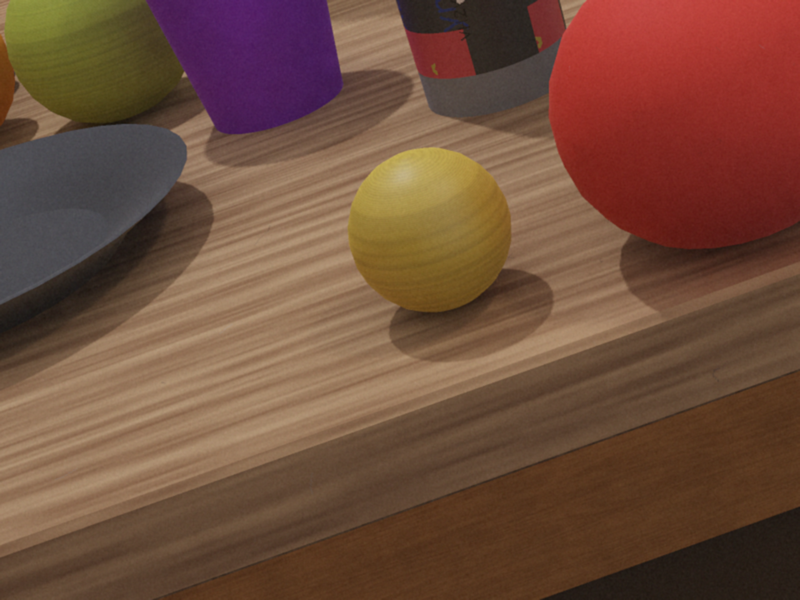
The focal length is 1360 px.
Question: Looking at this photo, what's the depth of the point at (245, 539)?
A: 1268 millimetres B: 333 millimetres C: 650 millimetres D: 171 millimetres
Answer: B: 333 millimetres

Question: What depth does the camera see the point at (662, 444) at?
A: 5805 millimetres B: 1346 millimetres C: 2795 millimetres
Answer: B: 1346 millimetres

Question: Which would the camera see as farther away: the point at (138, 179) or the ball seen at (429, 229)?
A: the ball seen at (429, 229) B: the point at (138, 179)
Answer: B: the point at (138, 179)

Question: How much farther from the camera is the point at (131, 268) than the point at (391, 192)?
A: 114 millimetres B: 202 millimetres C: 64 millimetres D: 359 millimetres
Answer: A: 114 millimetres

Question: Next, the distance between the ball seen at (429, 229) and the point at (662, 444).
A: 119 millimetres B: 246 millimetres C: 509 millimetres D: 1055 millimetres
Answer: D: 1055 millimetres

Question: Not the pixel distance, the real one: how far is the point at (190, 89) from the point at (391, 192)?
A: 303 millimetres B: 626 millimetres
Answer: A: 303 millimetres

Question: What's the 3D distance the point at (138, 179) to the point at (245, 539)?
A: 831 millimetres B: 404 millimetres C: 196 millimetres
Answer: C: 196 millimetres

